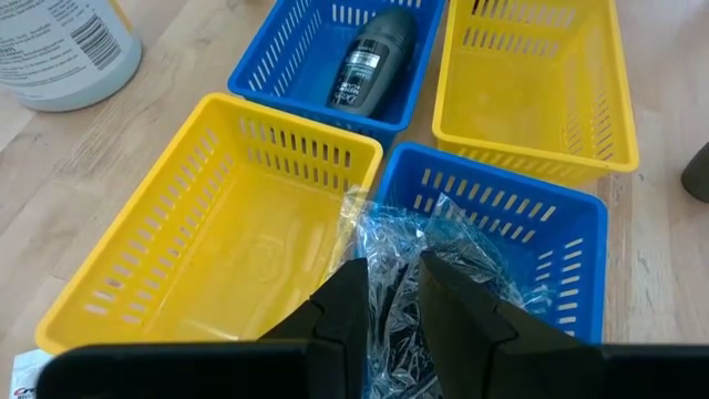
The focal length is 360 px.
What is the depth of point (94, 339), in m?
0.172
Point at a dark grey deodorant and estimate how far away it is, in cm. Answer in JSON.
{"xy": [378, 55], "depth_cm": 25.0}
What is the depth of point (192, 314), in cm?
21.1
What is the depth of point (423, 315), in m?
0.098
